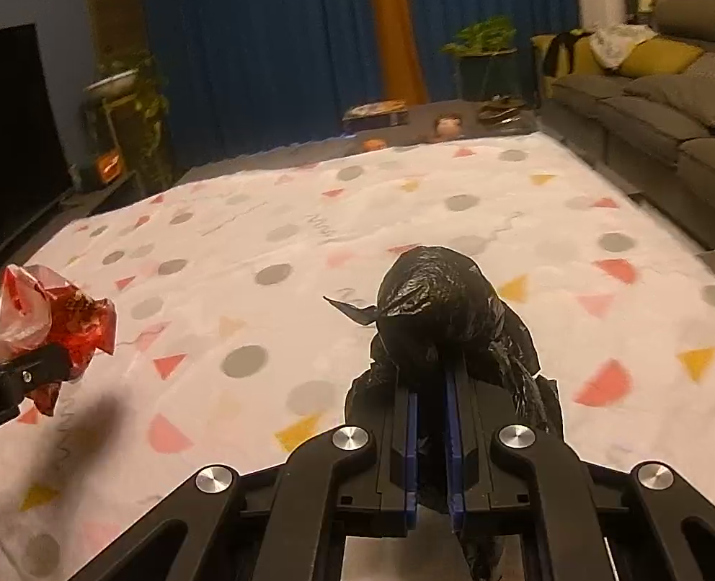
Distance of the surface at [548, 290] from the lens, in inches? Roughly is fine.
Looks like 11 inches.

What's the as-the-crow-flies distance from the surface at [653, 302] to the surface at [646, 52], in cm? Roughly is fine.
It's about 239 centimetres.

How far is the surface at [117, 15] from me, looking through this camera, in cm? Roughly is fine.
Approximately 233 centimetres.

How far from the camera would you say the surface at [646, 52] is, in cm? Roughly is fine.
Somewhere near 177 centimetres.

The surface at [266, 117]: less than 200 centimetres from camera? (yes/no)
No

